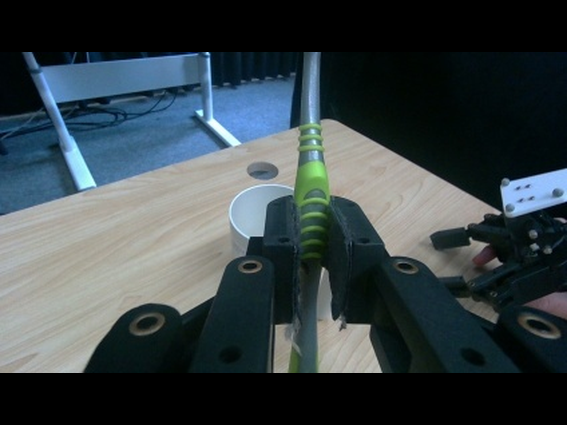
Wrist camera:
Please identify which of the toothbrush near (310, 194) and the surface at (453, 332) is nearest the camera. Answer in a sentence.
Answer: Between the toothbrush near (310, 194) and the surface at (453, 332), the one that comes first in depth is the surface at (453, 332).
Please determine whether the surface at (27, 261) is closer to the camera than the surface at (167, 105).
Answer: yep
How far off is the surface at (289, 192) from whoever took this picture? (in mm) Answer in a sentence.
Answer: The z-distance from the camera to the surface at (289, 192) is 271 millimetres.
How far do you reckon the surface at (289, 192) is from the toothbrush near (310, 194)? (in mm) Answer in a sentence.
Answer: The vector from the surface at (289, 192) to the toothbrush near (310, 194) has a length of 167 millimetres.
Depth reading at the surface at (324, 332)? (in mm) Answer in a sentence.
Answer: From the viewpoint of this photo, the surface at (324, 332) is 275 millimetres away.
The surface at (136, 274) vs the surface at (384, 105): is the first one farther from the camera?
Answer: nope
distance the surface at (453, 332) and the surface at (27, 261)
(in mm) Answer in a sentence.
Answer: Between the surface at (453, 332) and the surface at (27, 261), the distance is 379 millimetres.
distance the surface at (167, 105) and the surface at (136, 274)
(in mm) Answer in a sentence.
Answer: Measured point to point, the surface at (167, 105) and the surface at (136, 274) are 1965 millimetres apart.
